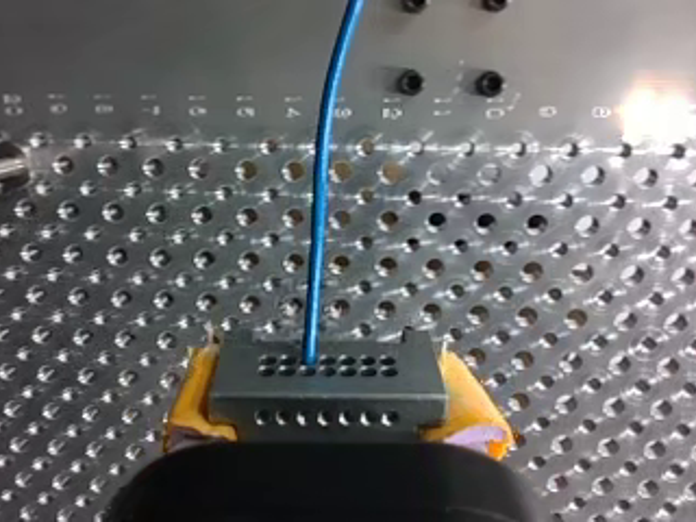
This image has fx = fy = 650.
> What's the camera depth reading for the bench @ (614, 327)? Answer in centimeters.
About 28.3 cm.
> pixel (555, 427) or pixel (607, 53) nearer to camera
Pixel (607, 53).
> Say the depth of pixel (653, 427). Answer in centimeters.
About 29.4 cm.
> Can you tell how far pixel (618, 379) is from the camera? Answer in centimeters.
About 28.9 cm.
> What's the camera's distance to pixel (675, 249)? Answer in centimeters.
About 27.2 cm.
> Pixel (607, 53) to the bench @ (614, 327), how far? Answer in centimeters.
About 11.1 cm.
